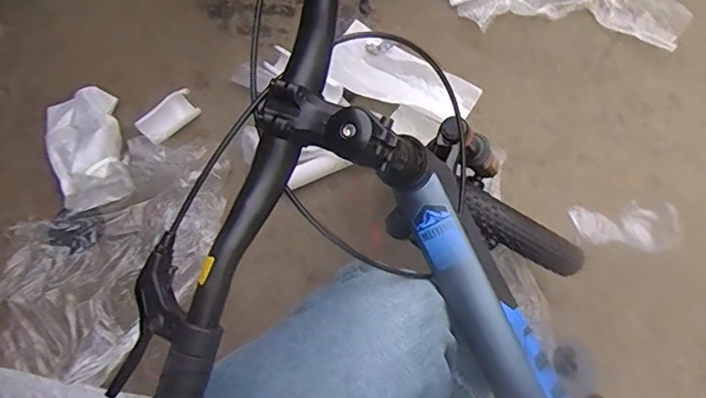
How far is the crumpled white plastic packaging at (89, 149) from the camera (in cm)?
109.4
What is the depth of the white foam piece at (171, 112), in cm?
115.2
